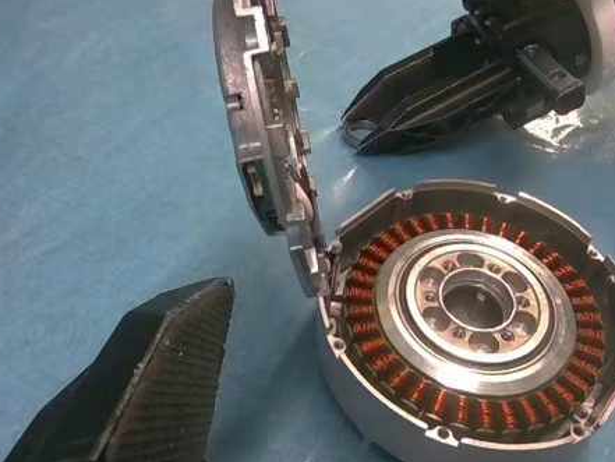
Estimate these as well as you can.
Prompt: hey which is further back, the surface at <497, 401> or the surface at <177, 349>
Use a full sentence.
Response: In terms of distance to the camera, between the surface at <497, 401> and the surface at <177, 349> the larger belongs to the surface at <497, 401>.

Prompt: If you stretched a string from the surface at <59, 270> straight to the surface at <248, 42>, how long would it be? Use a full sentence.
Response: The Euclidean distance from the surface at <59, 270> to the surface at <248, 42> measures 0.13 m.

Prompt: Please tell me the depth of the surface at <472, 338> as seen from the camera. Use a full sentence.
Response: As far as I can tell, the surface at <472, 338> is 0.15 m from the camera.

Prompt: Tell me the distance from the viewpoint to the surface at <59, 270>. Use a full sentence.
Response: From the lens, the surface at <59, 270> is about 0.20 m away.

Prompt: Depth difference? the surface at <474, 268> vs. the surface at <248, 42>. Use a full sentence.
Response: Depth-wise, the surface at <474, 268> exceeds the surface at <248, 42> by 0.07 m.

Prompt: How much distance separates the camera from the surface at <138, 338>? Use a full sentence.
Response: The distance between the lens and the surface at <138, 338> is 0.08 m.

